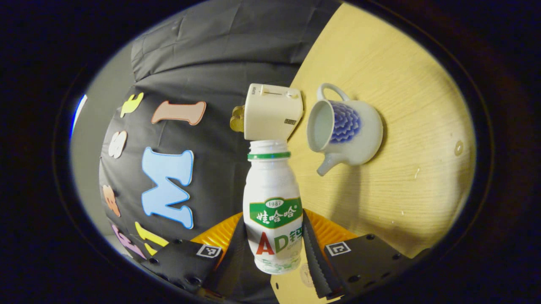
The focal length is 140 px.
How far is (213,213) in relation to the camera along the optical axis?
1.524ft

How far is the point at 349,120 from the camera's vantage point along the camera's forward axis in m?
0.100

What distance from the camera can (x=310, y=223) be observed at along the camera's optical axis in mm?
107

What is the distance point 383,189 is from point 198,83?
87.0 centimetres

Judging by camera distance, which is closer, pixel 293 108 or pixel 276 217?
pixel 276 217

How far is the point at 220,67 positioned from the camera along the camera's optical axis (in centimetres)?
56.3

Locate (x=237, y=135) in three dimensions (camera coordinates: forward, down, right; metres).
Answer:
(0.575, -0.091, -0.144)

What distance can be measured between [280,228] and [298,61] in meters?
0.670

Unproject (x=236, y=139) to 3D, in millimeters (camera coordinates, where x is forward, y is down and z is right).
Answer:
(569, -73, -146)

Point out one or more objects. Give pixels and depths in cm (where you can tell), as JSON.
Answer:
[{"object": "wooden table", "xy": [401, 84]}, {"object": "teapot", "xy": [351, 135], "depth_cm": 10.3}, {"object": "cream toaster", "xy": [272, 112], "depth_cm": 34.9}, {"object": "white water bottle", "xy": [272, 198]}]

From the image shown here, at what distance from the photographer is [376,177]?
110mm

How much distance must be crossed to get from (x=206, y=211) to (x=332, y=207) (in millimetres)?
486

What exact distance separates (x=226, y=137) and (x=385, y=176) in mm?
569

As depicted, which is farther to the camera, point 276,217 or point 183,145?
point 183,145

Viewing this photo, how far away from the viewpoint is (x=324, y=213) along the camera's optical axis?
0.193 metres

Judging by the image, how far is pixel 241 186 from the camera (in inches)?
20.49

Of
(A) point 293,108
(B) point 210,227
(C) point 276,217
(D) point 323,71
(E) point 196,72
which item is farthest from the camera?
(E) point 196,72

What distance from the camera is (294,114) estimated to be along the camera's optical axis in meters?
0.354
